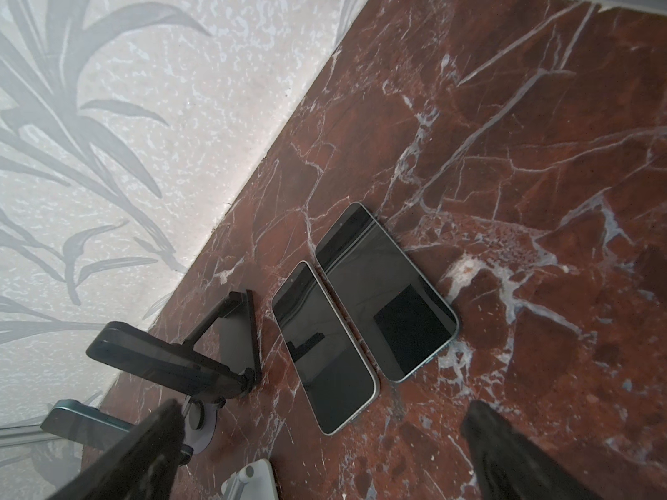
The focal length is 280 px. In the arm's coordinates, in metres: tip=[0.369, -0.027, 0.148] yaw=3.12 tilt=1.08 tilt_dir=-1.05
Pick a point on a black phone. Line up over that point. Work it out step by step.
Black phone: at (334, 368)
Spot straight below the gripper: (461, 393)
Gap right in the image ≈ -0.102 m
Gap up in the image ≈ 0.016 m
Image right, in the arm's axes = (cos(yaw), sin(yaw)) = (cos(3.12), sin(3.12)) = (-1.000, 0.022)
Image up, in the arm's axes = (-sin(yaw), cos(yaw)) = (-0.022, -1.000)
Move = gap right × image right + gap up × image up = -0.102 × (-1.000, 0.022) + 0.016 × (-0.022, -1.000) = (0.102, -0.018) m
New position = tip + move = (0.369, -0.027) + (0.102, -0.018) = (0.471, -0.045) m
Distance to move = √(0.102² + (-0.018)²) = 0.104 m
Already lined up (within 0.02 m)? 0.104 ≥ 0.02, so no
